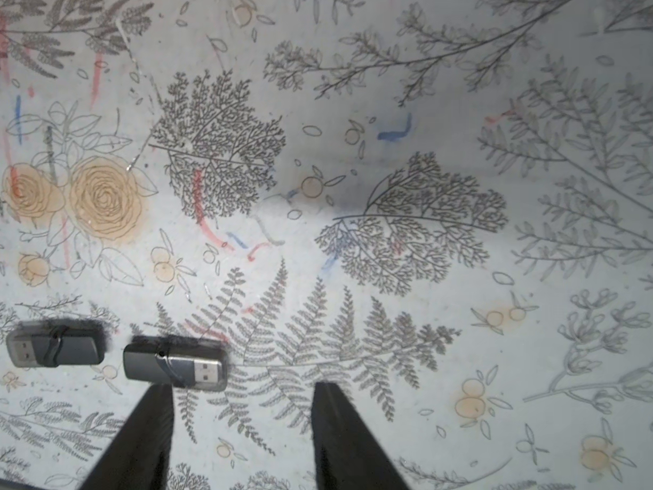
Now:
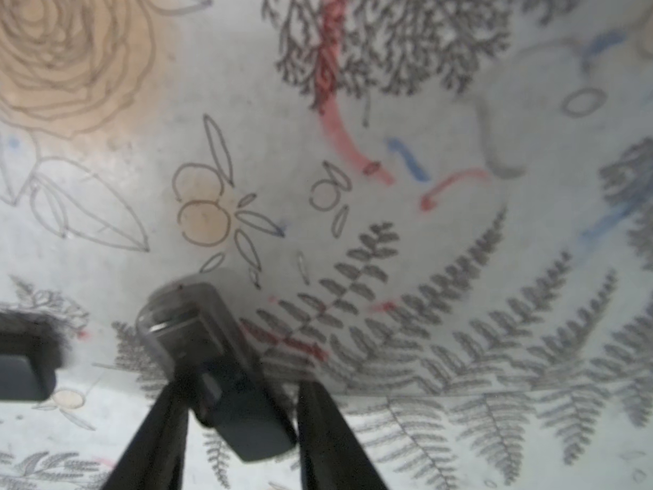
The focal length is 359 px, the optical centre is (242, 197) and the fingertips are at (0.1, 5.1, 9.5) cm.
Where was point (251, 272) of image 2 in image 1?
[186, 294]
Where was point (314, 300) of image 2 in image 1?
[216, 308]
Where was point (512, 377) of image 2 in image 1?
[326, 351]
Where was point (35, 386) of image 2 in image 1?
[95, 354]
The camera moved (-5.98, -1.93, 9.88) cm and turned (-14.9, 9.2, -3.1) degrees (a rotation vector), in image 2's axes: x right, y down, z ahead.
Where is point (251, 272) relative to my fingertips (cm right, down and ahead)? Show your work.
In image 1: (186, 294)
Lens distortion: small
With the camera's turn undone = (186, 294) rotated by (14.9, -9.2, 3.1) degrees = (125, 195)
Parallax in x = 125 - 251 = -126 px
Pixels from centre = 125 - 242 = -117 px
Depth = (focal length · move right - pixels from centre · move ahead) / parallax = (359 · (-5.98) - (-117) · 9.88) / (-126) = (-2146.82 - (-1155.96)) / (-126) = -990.86 / (-126) = 7.9 cm
Right of the camera = (x - centre x) · depth / focal length = (251 - 242) · 7.9 / 359 = 0.2 cm
Down from the camera = (y - centre y) · depth / focal length = (272 - 197) · 7.9 / 359 = 1.7 cm
From the fingertips = (right, down, depth) - fingertips = (0.2, 1.7, 7.9) - (0.1, 5.1, 9.5) = (0.1, -3.4, -1.6) cm
Would closing now pinch that exact spot? no
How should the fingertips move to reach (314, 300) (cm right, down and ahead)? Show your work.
In image 1: (216, 308)
Lens distortion: small
With the camera's turn undone = (216, 308) rotated by (14.9, -9.2, 3.1) degrees = (156, 210)
Parallax in x = 156 - 314 = -158 px
Pixels from centre = 156 - 242 = -86 px
Depth = (focal length · move right - pixels from centre · move ahead) / parallax = (359 · (-5.98) - (-86) · 9.88) / (-158) = (-2146.82 - (-849.68)) / (-158) = -1297.14 / (-158) = 8.2 cm
Right of the camera ≈ 1.7 cm
Down from the camera ≈ 2.2 cm
From the fingertips = (right, down, depth) - fingertips = (1.7, 2.2, 8.2) - (0.1, 5.1, 9.5) = (1.6, -2.9, -1.3) cm
Would closing now pinch that exact spot? no
